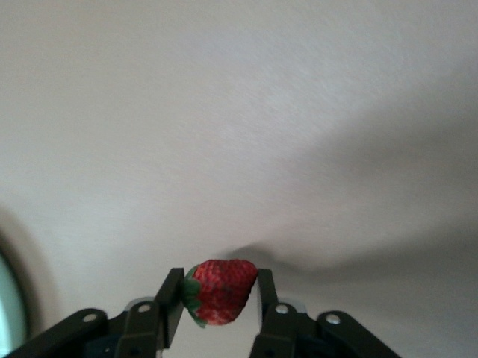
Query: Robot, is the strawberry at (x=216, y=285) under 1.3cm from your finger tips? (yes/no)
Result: no
